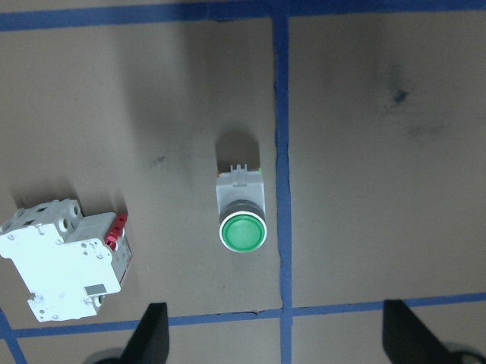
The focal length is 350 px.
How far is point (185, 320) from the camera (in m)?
0.297
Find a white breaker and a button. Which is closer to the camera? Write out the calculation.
White breaker: at (67, 257), depth ≈ 22.5 cm
Button: at (243, 216), depth ≈ 19.3 cm
Compare the depths: 19.3 < 22.5
Closer to the camera: button
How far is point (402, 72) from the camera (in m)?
0.224
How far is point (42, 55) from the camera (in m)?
0.209
